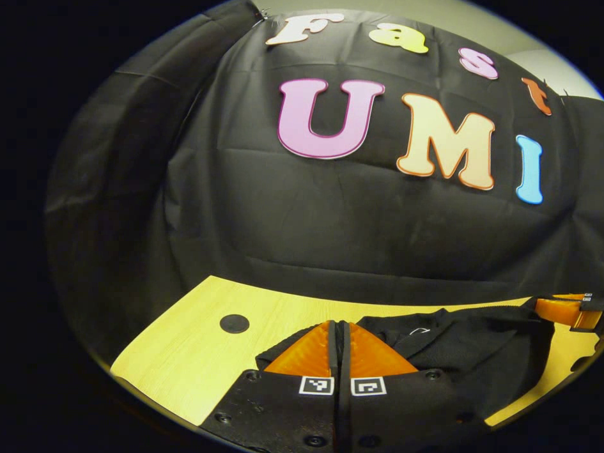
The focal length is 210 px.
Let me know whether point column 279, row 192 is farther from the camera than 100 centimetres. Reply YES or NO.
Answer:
NO
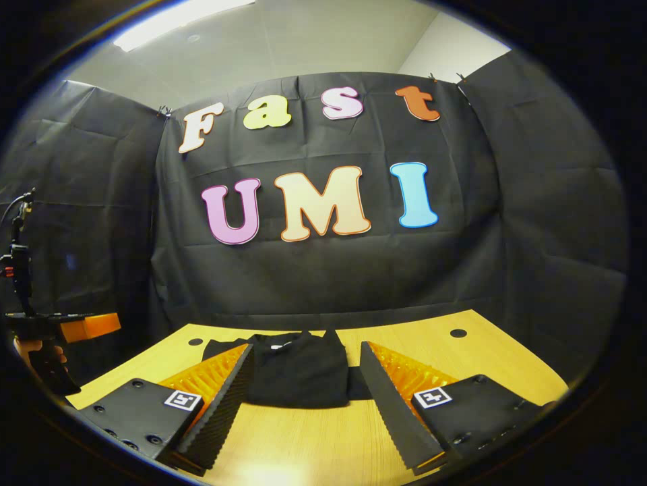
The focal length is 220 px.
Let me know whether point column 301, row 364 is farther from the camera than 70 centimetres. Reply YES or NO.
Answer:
NO
